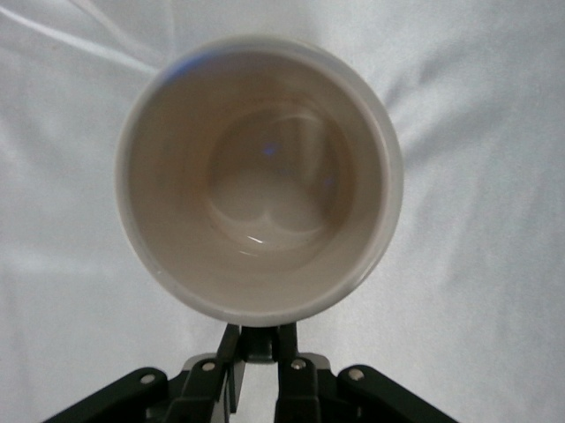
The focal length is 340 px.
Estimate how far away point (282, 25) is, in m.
0.20
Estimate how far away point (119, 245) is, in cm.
22.4
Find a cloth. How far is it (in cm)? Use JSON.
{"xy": [457, 313], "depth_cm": 22.6}
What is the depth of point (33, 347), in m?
0.23
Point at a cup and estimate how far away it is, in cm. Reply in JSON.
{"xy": [259, 162], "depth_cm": 19.1}
